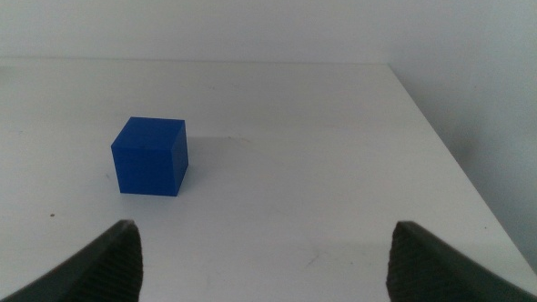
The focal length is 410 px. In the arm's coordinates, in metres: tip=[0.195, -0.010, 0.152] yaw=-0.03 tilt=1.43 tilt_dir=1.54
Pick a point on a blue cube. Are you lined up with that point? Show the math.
Blue cube: pixel (149, 156)
Where the gripper would land, going straight down: below the image
Offset right in the image ≈ -0.085 m
Offset up in the image ≈ 0.200 m
Image right, in the arm's axes = (cos(yaw), sin(yaw)) = (cos(-0.03), sin(-0.03)) = (1.000, -0.030)
Image up, in the arm's axes = (-sin(yaw), cos(yaw)) = (0.030, 1.000)
Move = offset right * image right + offset up * image up = -0.085 * (1.000, -0.030) + 0.200 * (0.030, 1.000) = (-0.079, 0.203) m
New position = tip + move = (0.195, -0.010) + (-0.079, 0.203) = (0.116, 0.193) m
Distance to move = sqrt((-0.079)^2 + 0.203^2) = 0.218 m
Lined up (within 0.02 m)? 0.218 >= 0.02, so no
